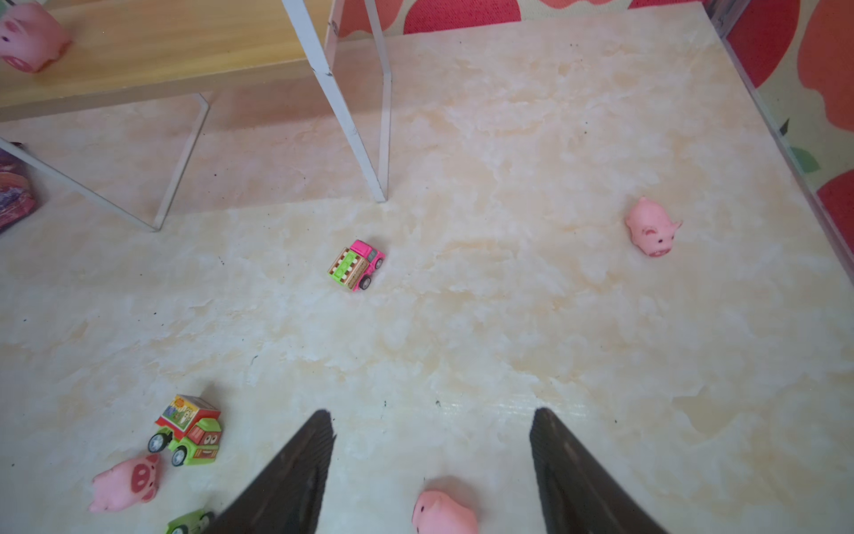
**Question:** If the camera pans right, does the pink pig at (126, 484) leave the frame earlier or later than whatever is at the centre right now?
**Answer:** Earlier.

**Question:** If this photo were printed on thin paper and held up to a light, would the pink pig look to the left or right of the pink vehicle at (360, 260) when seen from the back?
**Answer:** Right.

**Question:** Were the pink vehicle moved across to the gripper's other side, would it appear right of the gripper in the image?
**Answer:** Yes.

